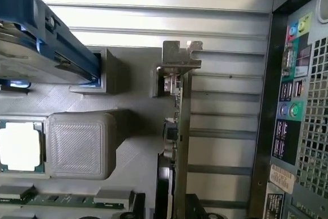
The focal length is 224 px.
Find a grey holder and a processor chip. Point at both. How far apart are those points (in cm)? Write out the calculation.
Grey holder: pixel (132, 107), depth ≈ 23.3 cm
Processor chip: pixel (20, 145), depth ≈ 22.6 cm
Difference across the image ≈ 12.1 cm
Depth difference = 23.3 - 22.6 = 0.7 cm
Total distance = √(difference across the image² + depth difference²) = √(12.1² + 0.7²) = 12.1 cm
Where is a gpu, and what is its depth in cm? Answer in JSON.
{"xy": [172, 135], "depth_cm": 15.9}
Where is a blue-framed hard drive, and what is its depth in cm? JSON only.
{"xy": [18, 38], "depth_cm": 9.5}
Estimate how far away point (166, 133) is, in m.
0.167
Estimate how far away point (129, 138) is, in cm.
23.6
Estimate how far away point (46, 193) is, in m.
0.245
